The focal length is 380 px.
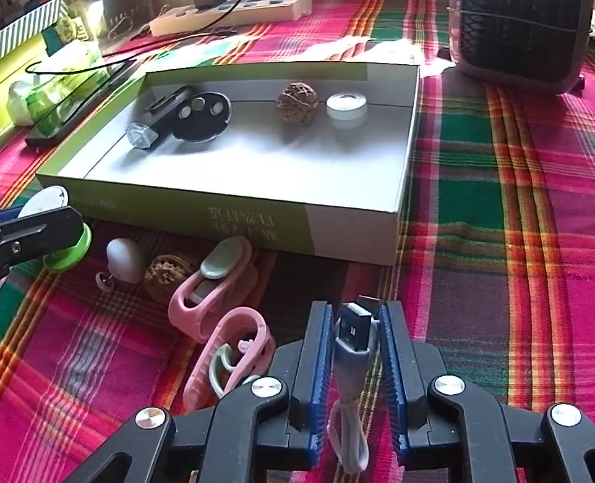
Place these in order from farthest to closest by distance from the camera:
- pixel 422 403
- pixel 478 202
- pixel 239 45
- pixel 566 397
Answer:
pixel 239 45 > pixel 478 202 > pixel 566 397 > pixel 422 403

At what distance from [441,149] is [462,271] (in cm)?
9.5

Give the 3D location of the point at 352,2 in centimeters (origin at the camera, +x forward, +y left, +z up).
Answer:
(47.6, -7.0, 35.1)

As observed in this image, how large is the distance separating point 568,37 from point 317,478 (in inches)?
12.39

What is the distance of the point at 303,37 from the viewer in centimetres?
38.9

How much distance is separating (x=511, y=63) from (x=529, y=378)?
24.0 cm

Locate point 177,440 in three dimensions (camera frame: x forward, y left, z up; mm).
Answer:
(70, 27, -42)

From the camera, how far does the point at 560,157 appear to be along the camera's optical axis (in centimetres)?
20.2

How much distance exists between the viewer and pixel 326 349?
9.6 centimetres

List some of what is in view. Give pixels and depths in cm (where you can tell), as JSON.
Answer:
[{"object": "white USB cable", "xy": [352, 359]}, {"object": "walnut", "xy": [164, 276], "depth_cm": 16.3}, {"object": "small heater", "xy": [525, 16], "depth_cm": 20.8}, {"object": "white egg-shaped charm", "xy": [124, 259], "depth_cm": 17.8}]

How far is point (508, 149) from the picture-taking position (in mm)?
214

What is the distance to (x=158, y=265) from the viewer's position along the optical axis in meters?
0.168

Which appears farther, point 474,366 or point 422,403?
point 474,366

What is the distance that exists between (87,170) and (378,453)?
27.6 centimetres

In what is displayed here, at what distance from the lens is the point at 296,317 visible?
166mm

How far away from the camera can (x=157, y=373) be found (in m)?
0.157

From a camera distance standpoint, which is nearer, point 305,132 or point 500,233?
point 500,233

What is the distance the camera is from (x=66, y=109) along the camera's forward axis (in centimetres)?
40.0
